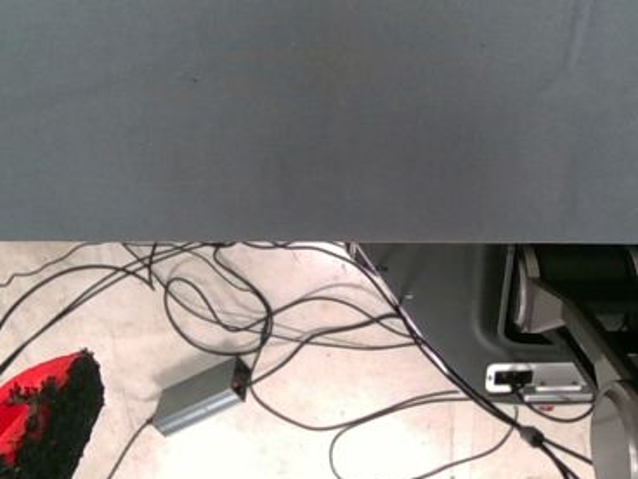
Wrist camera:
What depth would a depth sensor at the camera report for the small grey box at (203, 398), in centimetres? 143.9
How much distance separates the camera from the spot at (359, 148), in centimetres? 23.6
In three-dimensional space, how far apart are the small grey box at (203, 398) and the spot at (139, 28), in centimetres? 129.8
Compute the norm of the vector from the spot at (120, 80) to the spot at (188, 406). Report lengths in centimetres. 130.3
Estimate how far from the lens the spot at (139, 28) is. Report lengths in centimetres. 21.7
whether the spot at (120, 80) is farther from the viewer than the spot at (40, 412) Yes.
